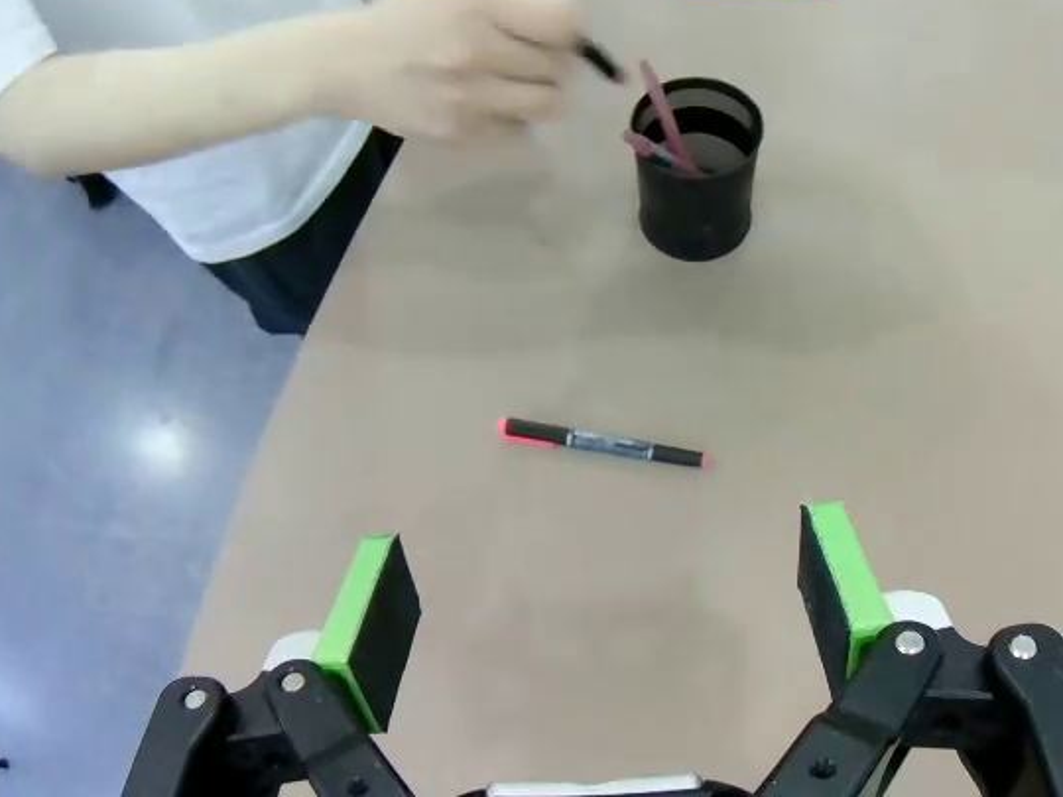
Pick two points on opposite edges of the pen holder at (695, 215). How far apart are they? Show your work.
Physical size ≈ 12.6 cm
Opposite edges: (685, 260), (708, 79)
Apparent size = √((708 − 685)² + (260 − 79)²) = 182 px
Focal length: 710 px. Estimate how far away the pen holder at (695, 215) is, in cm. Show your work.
Depth = focal length × physical size ÷ apparent size = 710 × 12.6 ÷ 182 = 49.2 cm
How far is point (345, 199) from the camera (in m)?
0.771
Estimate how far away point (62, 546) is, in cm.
148.0
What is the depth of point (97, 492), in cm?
153.0
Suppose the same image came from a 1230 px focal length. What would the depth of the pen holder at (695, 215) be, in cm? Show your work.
Depth = focal length × physical size ÷ apparent size = 1230 × 12.6 ÷ 182 = 85.2 cm
